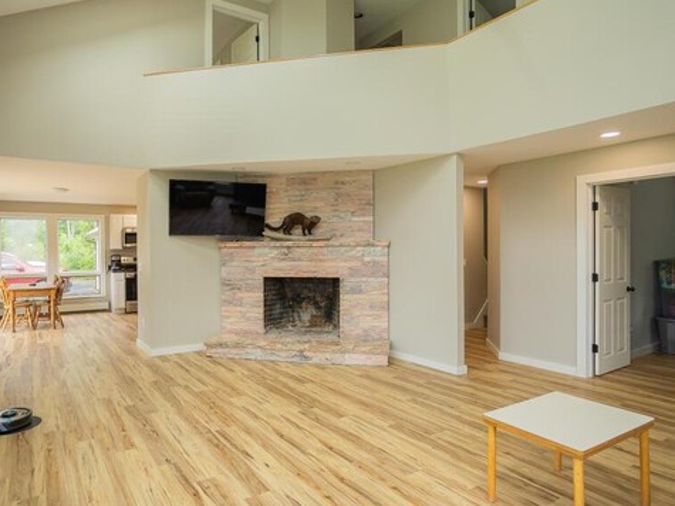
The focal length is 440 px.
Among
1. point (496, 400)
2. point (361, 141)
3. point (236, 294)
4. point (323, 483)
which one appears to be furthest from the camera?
point (236, 294)

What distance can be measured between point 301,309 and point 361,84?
303 centimetres

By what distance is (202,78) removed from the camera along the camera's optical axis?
5.10 m

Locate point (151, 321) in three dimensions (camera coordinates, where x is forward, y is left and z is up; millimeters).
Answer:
(5291, 2330, -861)

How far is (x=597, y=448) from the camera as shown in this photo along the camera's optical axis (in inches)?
80.1

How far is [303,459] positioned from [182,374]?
230cm

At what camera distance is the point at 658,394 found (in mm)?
4267

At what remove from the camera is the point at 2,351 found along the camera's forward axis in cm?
544

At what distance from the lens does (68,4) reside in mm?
4751

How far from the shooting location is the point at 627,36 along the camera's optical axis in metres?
3.34

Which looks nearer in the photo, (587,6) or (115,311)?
(587,6)

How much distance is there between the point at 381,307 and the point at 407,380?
1116mm

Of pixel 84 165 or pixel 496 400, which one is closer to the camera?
pixel 496 400

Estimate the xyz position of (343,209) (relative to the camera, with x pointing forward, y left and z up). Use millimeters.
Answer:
(5761, -56, 564)

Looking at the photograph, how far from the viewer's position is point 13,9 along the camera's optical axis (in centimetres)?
431

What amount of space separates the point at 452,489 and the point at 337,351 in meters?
2.72

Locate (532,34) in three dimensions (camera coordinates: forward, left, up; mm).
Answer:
(3912, -1640, 1857)

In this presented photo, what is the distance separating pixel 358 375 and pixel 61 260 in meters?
7.48

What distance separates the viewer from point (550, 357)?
506cm

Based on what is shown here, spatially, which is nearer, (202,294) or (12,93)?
(12,93)

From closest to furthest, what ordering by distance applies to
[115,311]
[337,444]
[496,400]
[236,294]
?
1. [337,444]
2. [496,400]
3. [236,294]
4. [115,311]

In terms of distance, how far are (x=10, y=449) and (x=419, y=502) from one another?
2.66 metres

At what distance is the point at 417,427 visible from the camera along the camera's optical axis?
3361 mm
